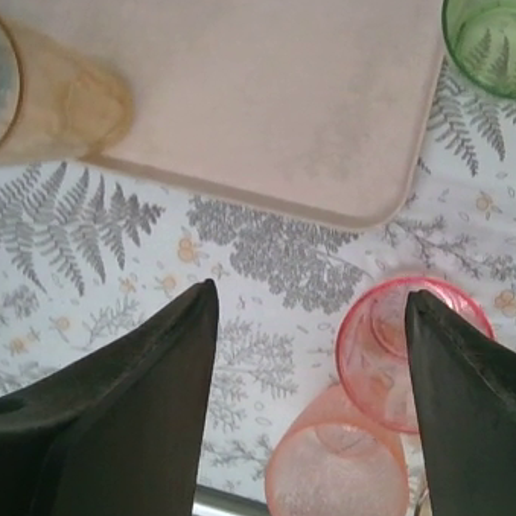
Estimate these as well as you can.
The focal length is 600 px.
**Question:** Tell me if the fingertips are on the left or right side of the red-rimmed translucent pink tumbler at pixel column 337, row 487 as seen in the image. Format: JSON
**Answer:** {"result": "left"}

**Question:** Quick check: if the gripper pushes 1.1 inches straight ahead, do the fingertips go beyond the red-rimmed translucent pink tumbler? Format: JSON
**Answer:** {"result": true}

